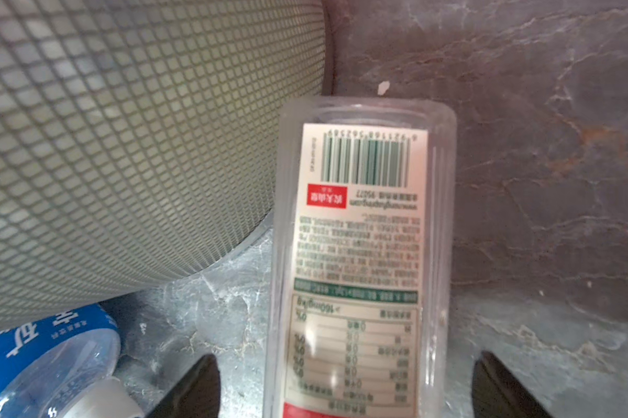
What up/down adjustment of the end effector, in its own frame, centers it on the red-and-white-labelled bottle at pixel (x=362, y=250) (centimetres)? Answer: up by 2.2
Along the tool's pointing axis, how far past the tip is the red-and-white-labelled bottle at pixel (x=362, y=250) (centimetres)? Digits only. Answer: 2.1
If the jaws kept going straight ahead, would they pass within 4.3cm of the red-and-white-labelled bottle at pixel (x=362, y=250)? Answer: Yes.
